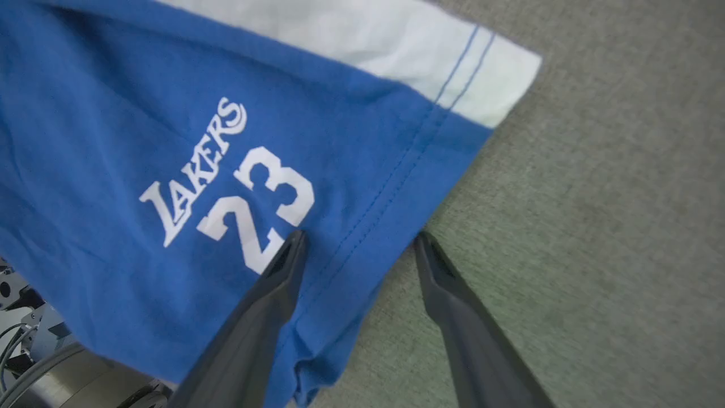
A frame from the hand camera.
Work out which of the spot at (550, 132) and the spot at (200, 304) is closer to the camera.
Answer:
The spot at (550, 132), by the look of it.
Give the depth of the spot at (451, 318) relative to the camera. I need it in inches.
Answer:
2.9 in.
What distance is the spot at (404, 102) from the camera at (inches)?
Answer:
The spot at (404, 102) sits about 3.6 in away.
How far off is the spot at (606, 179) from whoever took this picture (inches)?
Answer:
Looks like 3.7 in.
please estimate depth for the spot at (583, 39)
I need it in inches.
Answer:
3.7 in, roughly.
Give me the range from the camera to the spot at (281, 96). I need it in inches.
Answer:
The spot at (281, 96) sits about 4.1 in away.
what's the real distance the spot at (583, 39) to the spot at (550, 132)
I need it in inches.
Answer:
That's roughly 1.3 in.
